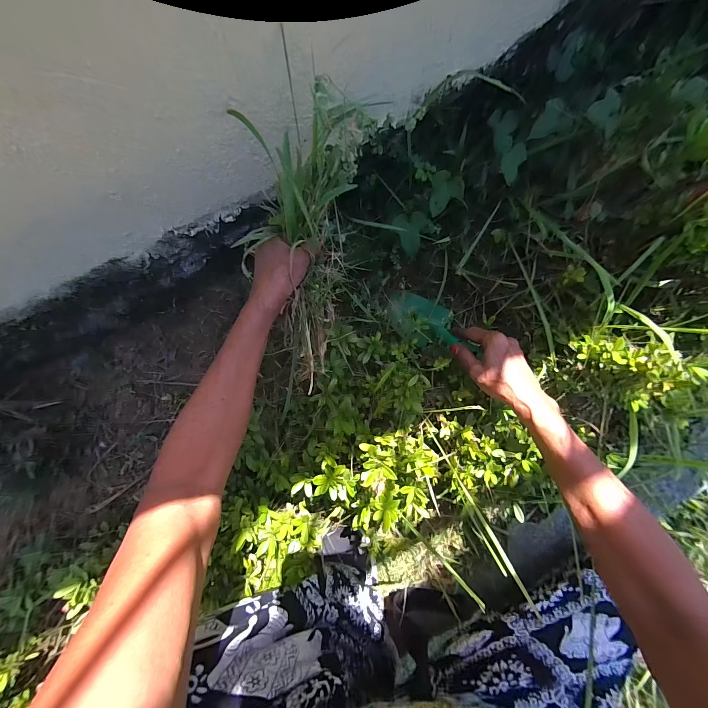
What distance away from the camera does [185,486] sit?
250 mm

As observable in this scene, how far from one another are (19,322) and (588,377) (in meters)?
0.757

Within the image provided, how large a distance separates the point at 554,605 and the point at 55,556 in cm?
67.0

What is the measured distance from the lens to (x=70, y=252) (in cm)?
35.4

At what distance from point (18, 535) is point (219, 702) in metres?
0.572

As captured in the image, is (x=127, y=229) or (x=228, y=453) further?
(x=127, y=229)

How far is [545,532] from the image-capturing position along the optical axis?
47.8 cm

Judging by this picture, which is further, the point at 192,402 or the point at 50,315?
the point at 50,315

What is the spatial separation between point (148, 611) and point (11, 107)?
339 mm

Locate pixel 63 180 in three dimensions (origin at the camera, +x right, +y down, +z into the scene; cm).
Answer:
(-26.5, -15.8, 27.7)

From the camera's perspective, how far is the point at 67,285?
0.386 metres

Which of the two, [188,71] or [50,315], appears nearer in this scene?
[188,71]

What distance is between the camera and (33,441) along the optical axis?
1.489 feet

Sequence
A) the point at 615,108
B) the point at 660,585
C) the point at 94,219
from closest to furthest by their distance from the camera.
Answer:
the point at 660,585 → the point at 94,219 → the point at 615,108

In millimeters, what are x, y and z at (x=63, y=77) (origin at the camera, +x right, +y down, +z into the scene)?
(-205, -195, 215)

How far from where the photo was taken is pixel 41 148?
245mm

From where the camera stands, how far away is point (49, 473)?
1.566 ft

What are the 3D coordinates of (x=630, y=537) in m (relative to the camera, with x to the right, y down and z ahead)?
(0.231, 0.153, 0.254)

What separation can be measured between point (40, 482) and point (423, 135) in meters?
0.801

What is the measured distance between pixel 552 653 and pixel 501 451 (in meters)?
0.238

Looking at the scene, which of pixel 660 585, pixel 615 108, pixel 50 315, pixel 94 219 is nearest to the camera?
pixel 660 585

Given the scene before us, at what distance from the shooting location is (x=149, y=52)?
0.232 metres

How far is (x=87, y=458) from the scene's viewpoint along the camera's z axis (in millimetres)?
529
